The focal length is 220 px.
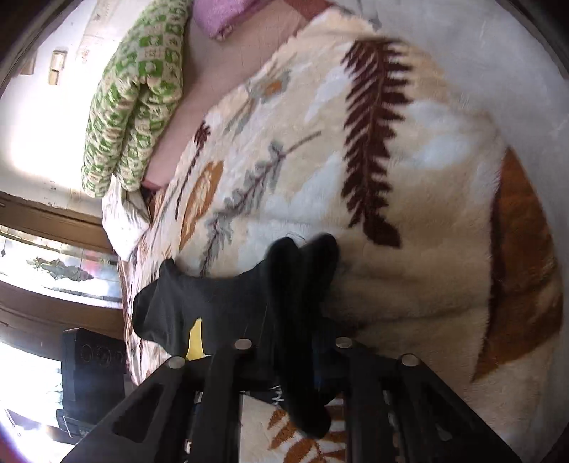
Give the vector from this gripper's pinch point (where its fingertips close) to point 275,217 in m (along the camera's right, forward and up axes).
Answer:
(-0.013, 0.043, 0.058)

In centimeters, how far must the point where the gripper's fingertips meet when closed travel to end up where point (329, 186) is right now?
8.1

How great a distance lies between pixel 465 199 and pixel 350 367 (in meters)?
0.09

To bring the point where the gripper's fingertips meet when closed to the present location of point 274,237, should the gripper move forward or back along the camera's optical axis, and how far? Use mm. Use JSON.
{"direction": "forward", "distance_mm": 39}

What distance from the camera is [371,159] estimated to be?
122 mm

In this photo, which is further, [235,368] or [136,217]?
[136,217]

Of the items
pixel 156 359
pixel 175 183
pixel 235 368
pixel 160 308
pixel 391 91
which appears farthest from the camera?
pixel 175 183

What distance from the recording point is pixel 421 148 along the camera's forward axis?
0.323 ft

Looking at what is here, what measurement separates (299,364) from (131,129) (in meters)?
0.53

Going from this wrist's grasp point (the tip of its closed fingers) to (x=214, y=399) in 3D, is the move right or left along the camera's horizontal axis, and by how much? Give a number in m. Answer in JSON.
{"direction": "left", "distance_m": 0.024}

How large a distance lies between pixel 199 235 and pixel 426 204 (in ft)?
0.90

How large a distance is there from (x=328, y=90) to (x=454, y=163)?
130mm

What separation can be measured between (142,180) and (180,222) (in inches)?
13.86

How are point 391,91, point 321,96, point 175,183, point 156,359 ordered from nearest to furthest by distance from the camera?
point 391,91, point 321,96, point 156,359, point 175,183

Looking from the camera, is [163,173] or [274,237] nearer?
[274,237]

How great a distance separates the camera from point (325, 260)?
0.12 m

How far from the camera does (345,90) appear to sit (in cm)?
14.3

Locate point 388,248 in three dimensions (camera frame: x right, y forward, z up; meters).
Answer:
(0.051, 0.105, -0.002)

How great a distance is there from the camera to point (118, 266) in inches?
35.11

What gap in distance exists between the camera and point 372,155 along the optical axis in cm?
12.2

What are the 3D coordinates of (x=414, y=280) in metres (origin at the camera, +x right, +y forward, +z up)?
(0.060, 0.091, -0.017)

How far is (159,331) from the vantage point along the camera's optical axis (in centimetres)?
32.0

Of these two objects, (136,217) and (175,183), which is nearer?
(175,183)

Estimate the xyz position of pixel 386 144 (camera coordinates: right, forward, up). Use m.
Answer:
(0.060, 0.116, 0.062)

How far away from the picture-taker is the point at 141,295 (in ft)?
1.36

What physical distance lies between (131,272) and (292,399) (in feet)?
3.42

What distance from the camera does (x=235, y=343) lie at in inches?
3.23
